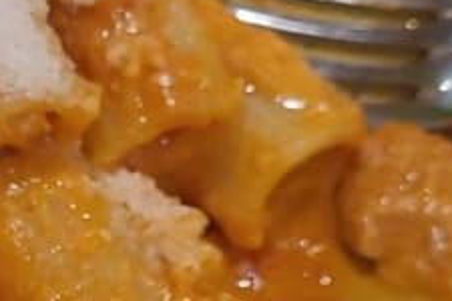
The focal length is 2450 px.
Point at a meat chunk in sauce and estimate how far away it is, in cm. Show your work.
Location: (416, 207)
Edges: (392, 121), (444, 299)
Span in pixels = sqrt((444 - 392)^2 + (299 - 121)^2) = 185 px
Real span: about 2.1 cm
Depth = focal length * real span / span in pixels = 2450 * 2.1 / 185 = 27.8 cm
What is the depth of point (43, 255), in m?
0.269
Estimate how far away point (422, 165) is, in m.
0.279
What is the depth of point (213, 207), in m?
0.288
